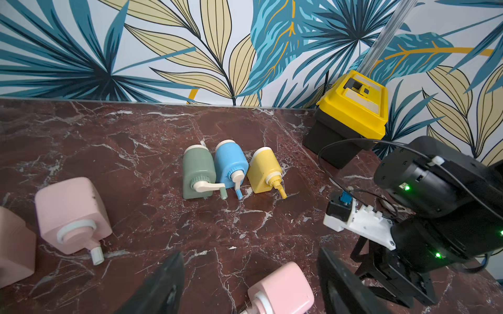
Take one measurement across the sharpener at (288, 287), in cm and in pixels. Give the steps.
Actual span ≈ 8.5 cm
Endpoints: (250, 287), (310, 287)
Apparent span = 310 - 250 = 60 px
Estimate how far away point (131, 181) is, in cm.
34.0
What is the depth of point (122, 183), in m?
0.333
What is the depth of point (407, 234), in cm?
22.9
